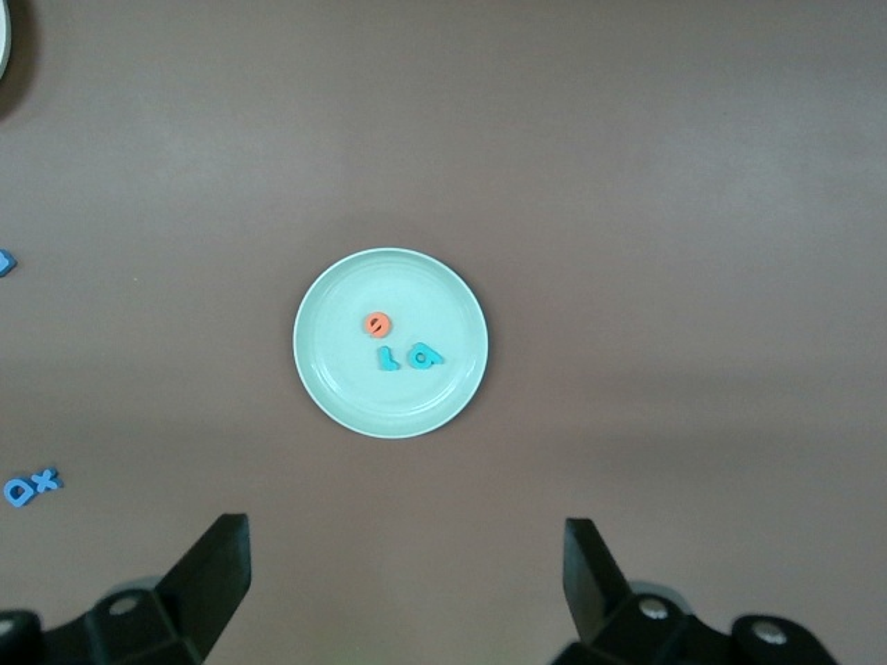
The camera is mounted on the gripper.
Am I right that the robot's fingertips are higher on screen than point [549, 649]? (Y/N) Y.
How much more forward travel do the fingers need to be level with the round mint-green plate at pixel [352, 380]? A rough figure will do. Still 41 cm.
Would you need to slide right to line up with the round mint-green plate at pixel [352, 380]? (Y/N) N
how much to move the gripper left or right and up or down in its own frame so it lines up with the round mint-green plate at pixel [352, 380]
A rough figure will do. It's 9 cm to the left and 4 cm down in the gripper's frame.
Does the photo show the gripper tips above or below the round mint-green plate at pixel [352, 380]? In the photo, the gripper tips are below the round mint-green plate at pixel [352, 380].
